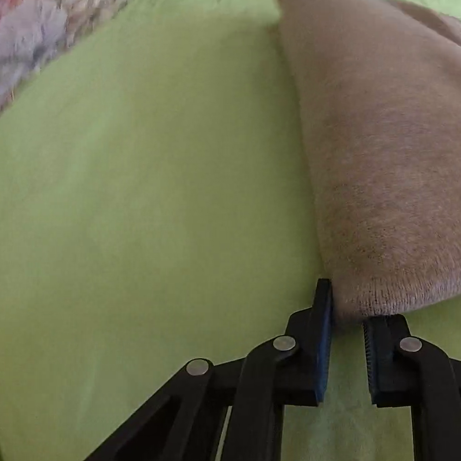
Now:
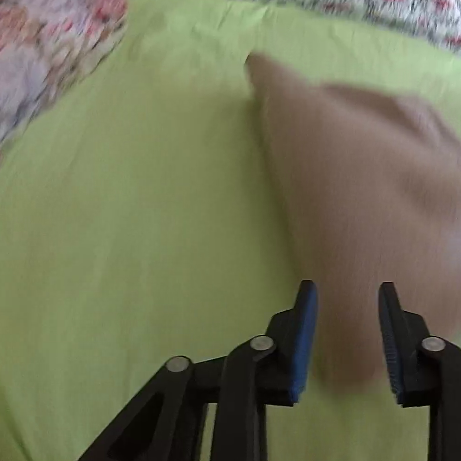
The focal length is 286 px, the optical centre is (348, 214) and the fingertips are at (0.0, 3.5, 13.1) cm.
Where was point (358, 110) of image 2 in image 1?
[392, 8]
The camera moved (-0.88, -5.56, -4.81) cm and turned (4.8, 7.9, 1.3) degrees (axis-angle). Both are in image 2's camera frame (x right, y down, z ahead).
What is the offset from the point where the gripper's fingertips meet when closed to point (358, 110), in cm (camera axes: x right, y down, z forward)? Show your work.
Match in image 1: (392, 8)
Lens distortion: too large to triangulate
Depth by eye ≈ 28.7 cm
Right of the camera ≈ 1.0 cm
Down from the camera ≈ -10.9 cm
From the fingertips = (right, down, depth) − fingertips = (1.0, -10.9, 28.7) − (0.0, 3.5, 13.1) = (1.0, -14.4, 15.6) cm
Between the fingers? no
